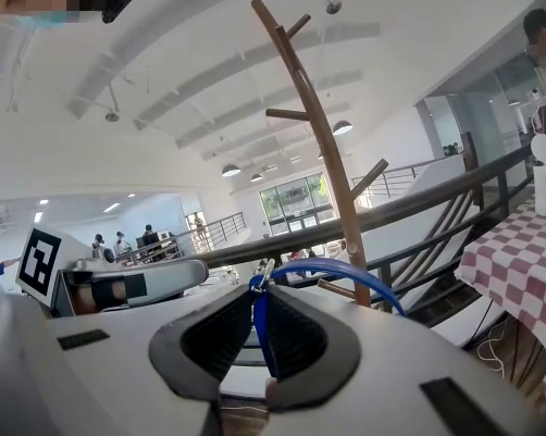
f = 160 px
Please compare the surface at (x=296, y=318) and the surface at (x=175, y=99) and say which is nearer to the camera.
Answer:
The surface at (x=296, y=318).
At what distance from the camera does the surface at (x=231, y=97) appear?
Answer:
312 centimetres.
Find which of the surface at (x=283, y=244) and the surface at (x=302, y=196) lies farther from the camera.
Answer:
The surface at (x=302, y=196).
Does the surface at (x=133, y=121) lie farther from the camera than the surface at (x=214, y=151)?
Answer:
No.
